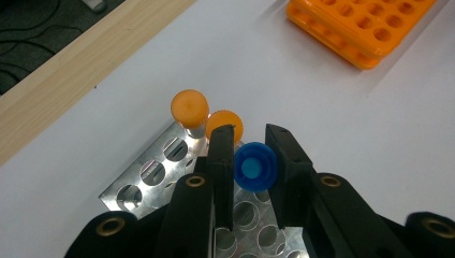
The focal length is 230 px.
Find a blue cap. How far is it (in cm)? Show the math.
Pixel: (257, 167)
Endpoints: (255, 142), (255, 191)
Size in the image = 191 - 142 = 49 px
Actual size ~ 1.9 cm
Depth = focal length * actual size / size in the image = 230 * 1.9 / 49 = 8.9 cm
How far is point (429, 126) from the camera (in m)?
0.252
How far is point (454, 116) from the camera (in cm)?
25.4
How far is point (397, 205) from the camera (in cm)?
22.8
